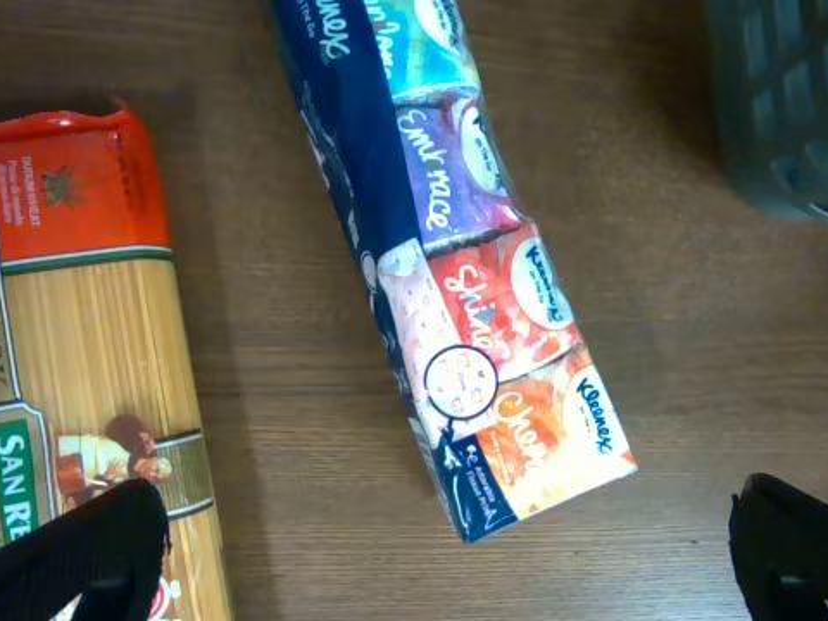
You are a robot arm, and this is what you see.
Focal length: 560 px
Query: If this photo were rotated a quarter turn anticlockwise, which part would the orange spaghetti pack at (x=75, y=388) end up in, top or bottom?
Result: bottom
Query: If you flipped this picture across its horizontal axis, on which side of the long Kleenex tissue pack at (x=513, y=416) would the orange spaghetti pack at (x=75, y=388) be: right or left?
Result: left
